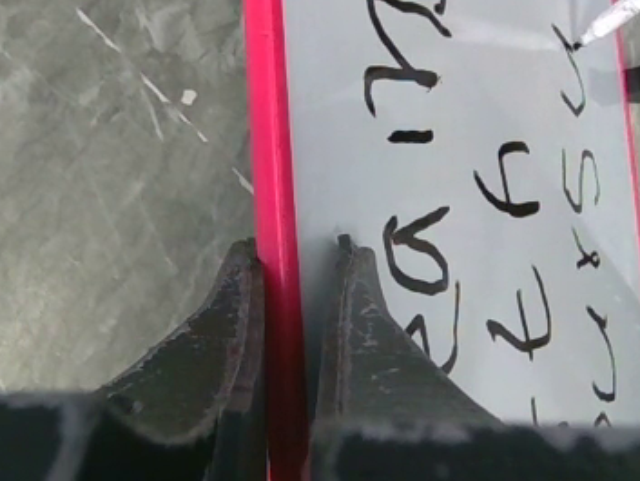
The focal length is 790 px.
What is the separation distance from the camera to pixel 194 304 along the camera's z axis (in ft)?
1.130

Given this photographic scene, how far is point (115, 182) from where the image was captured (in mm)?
338

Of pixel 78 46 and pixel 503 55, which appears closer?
pixel 503 55

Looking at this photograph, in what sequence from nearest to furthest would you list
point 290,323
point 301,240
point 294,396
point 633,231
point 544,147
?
point 294,396
point 290,323
point 301,240
point 544,147
point 633,231

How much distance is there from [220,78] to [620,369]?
211 mm

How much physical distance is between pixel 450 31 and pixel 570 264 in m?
0.109

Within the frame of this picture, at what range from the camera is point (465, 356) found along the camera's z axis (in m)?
0.189

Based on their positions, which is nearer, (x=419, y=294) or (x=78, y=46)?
(x=419, y=294)

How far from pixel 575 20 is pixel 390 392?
268mm

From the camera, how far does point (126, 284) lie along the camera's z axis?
0.337 meters

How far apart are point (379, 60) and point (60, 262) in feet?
0.697

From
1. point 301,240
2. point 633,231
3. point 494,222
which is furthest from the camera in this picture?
point 633,231

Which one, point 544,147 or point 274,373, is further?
point 544,147

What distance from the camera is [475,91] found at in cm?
20.7

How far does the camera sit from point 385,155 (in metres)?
0.161

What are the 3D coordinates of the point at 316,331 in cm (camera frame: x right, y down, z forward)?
(0.0, 1.1, 10.0)

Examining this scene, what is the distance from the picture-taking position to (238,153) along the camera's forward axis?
352 millimetres

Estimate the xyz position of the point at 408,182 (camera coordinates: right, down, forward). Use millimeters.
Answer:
(19, -13, 168)

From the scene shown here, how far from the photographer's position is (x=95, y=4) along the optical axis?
33.8cm

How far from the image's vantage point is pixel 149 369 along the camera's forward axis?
8.9 centimetres

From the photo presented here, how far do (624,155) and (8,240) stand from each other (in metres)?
0.278

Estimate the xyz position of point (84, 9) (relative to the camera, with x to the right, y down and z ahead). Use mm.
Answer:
(-103, -101, 337)
